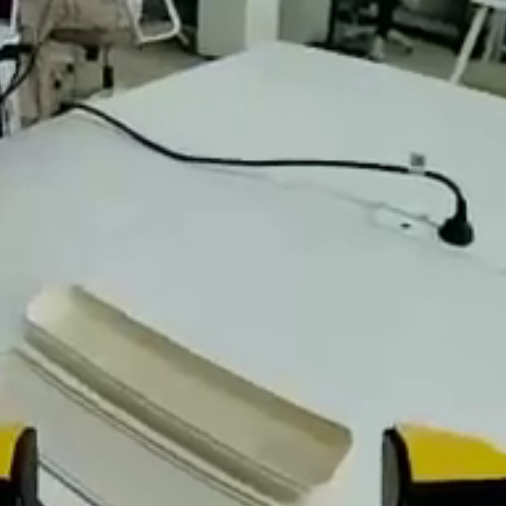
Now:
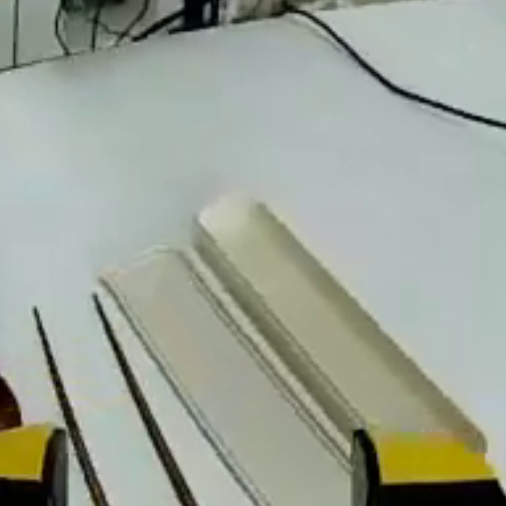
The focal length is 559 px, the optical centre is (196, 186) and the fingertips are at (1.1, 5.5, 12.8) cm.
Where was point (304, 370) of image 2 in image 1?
[164, 423]
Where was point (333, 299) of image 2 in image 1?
[169, 355]
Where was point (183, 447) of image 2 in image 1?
out of view
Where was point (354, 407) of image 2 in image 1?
[226, 444]
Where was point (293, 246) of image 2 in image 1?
[117, 317]
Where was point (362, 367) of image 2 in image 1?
[215, 406]
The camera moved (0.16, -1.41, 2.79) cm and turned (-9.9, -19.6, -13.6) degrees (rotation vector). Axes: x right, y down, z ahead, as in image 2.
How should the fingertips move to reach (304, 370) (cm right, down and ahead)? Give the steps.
Match in image 1: (164, 423)
Lens distortion: too large to triangulate
Depth ≈ 30.6 cm
Right of the camera ≈ 6.2 cm
Down from the camera ≈ 10.6 cm
From the fingertips = (right, down, depth) - fingertips = (6.2, 10.6, 30.6) - (1.1, 5.5, 12.8) = (5.1, 5.1, 17.8) cm
Between the fingers? no
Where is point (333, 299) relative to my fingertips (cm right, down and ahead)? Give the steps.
Match in image 1: (169, 355)
Lens distortion: small
Without the rotation = (169, 355) rotated by (9.9, 19.6, 13.6) degrees = (333, 269)
Disparity in y = 269 - 299 = -30 px
Pixels from centre = 269 - 186 = 83 px
Depth = (focal length · move down - pixels from centre · move ahead) / disparity = (559 · (-1.41) - 83 · 2.79) / (-30) = (-788.19 - 231.57) / (-30) = -1019.76 / (-30) = 34.0 cm
Right of the camera ≈ 8.6 cm
Down from the camera ≈ 7.1 cm
From the fingertips = (right, down, depth) - fingertips = (8.6, 7.1, 34.0) - (1.1, 5.5, 12.8) = (7.5, 1.6, 21.2) cm
Between the fingers? no
